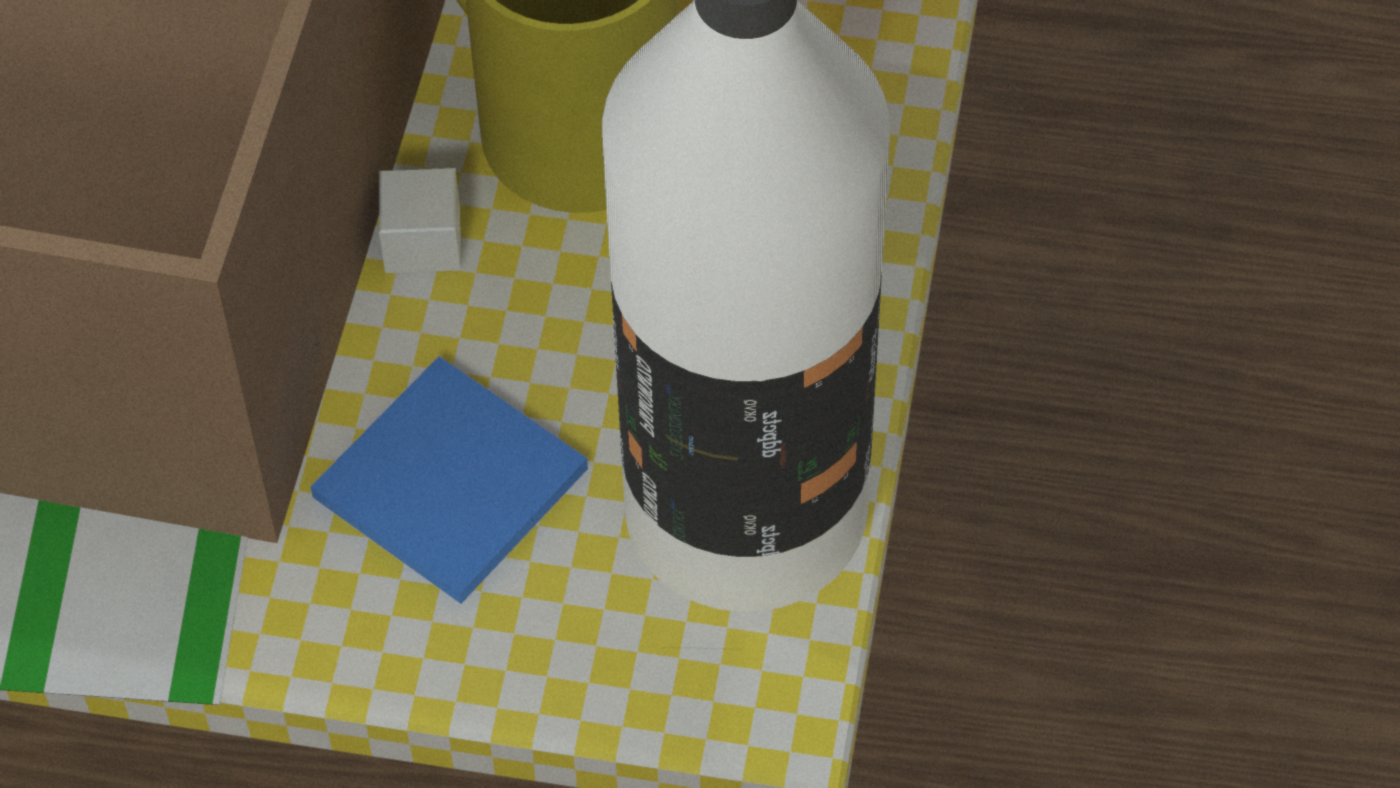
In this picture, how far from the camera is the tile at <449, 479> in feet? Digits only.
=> 4.2
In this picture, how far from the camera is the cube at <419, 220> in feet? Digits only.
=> 4.3
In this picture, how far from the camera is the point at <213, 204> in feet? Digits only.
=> 4.4
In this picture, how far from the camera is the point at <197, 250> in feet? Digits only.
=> 4.4
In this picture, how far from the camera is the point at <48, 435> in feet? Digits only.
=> 4.1
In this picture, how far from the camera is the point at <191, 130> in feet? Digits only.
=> 4.5
